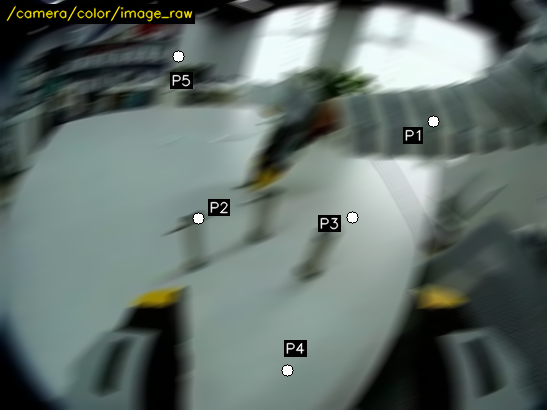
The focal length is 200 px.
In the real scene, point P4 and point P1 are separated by 13.9 inches, point to point.
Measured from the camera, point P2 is 6.7 inches away.
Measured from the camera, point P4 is 5.1 inches away.
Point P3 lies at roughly 14.0 inches from the camera.
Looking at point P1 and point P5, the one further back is point P5.
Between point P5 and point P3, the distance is 208.8 inches.
